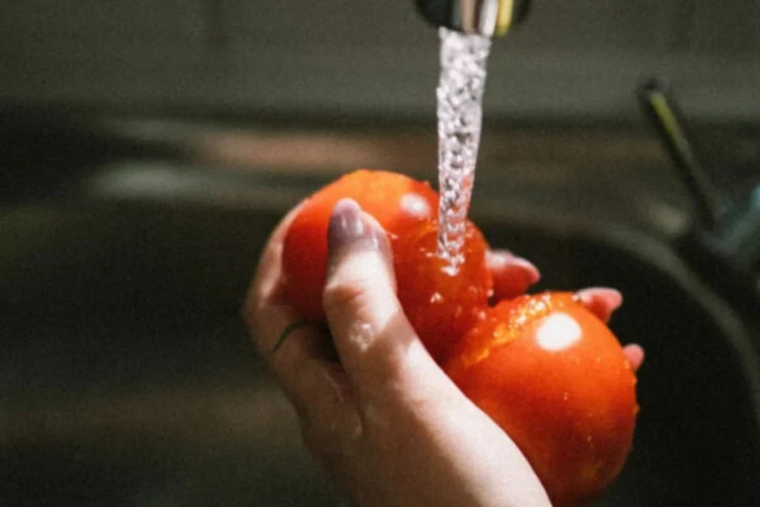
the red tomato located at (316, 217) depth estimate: 17.1 inches
